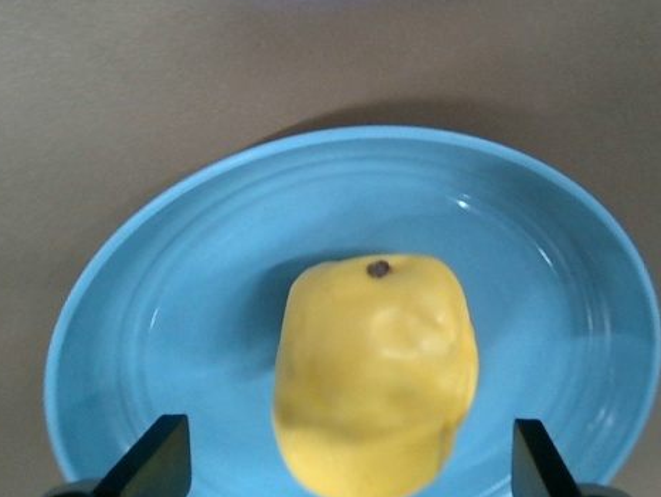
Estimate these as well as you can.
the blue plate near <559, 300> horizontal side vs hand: right
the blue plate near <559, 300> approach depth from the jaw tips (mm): 33
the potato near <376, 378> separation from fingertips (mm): 32
